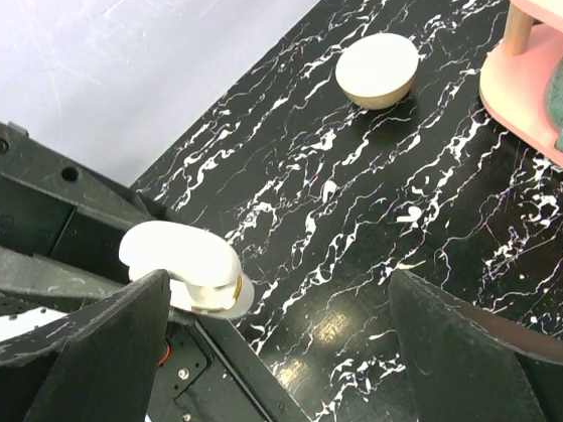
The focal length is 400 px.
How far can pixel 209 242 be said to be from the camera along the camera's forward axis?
0.158m

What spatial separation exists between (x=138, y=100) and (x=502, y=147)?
570 mm

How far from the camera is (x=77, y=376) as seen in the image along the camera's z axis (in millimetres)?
81

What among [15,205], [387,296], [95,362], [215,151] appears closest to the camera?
[95,362]

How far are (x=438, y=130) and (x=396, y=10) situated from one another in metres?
0.262

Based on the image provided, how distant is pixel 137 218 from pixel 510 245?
439 millimetres

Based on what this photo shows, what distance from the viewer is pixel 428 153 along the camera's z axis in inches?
21.56

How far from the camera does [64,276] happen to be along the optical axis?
0.572ft

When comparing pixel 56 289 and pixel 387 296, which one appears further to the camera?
pixel 387 296

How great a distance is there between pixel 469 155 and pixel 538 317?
22.0 cm

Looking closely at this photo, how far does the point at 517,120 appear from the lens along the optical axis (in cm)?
49.6

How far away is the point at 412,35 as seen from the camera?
647 millimetres

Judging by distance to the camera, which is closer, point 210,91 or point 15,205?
point 15,205

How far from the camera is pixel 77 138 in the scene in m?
0.652

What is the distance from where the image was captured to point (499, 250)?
464mm

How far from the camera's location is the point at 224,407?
48.9cm

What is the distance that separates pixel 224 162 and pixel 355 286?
306mm

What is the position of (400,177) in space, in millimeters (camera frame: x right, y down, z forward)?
(164, -46, 546)

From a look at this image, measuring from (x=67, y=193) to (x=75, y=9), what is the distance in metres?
0.487

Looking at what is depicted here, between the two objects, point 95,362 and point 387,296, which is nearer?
point 95,362

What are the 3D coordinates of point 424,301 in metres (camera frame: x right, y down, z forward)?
(0.041, 0.026, 0.112)

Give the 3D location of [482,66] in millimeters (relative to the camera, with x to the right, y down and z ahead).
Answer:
(277, -198, 544)

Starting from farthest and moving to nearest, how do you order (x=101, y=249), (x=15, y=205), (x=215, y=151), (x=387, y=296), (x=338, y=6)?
(x=338, y=6) > (x=215, y=151) > (x=387, y=296) > (x=101, y=249) > (x=15, y=205)
